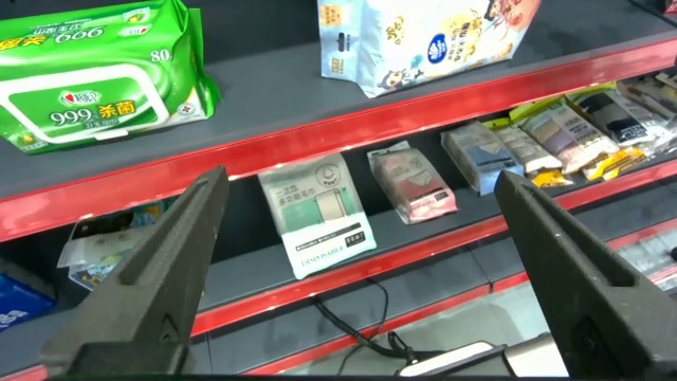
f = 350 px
How far does the green pack at pixel (95, 75) sit from the surface at (311, 323)? Reply in plain English.
=> A string stretched from the surface at (311, 323) to the green pack at pixel (95, 75) would measure 35.3 inches.
How far is the surface at (351, 37) from me, looking through this camera? Reply in plain English.
=> The surface at (351, 37) sits 14.5 inches from the camera.
please estimate depth for the green pack at pixel (95, 75)
Reply in plain English.
=> Along the camera's viewing axis, the green pack at pixel (95, 75) is 11.5 inches out.
